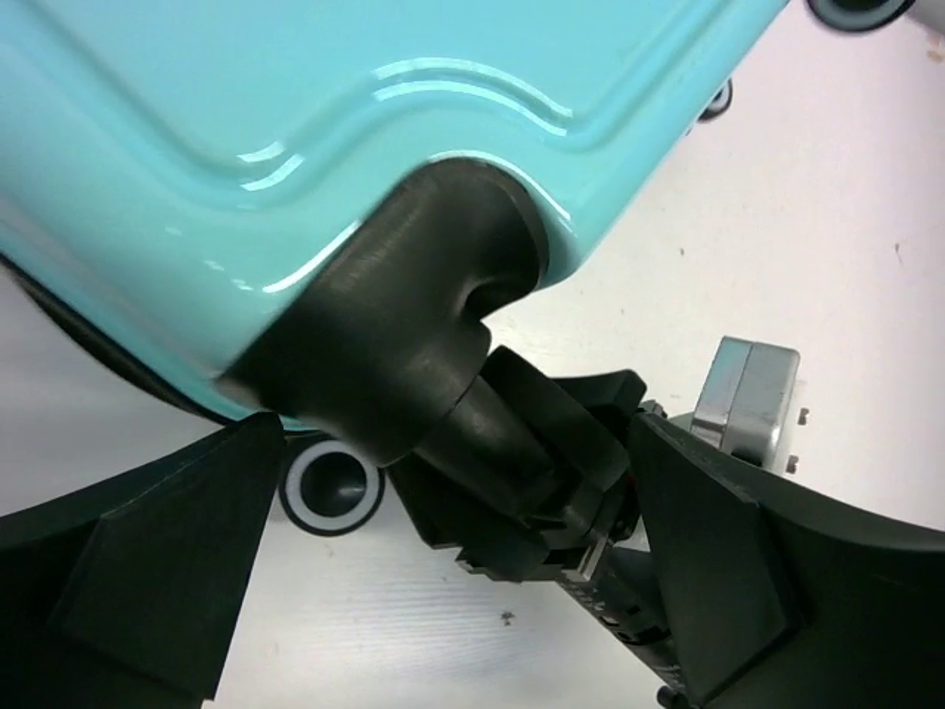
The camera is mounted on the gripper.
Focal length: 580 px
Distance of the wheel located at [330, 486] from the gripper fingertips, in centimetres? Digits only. 16.9
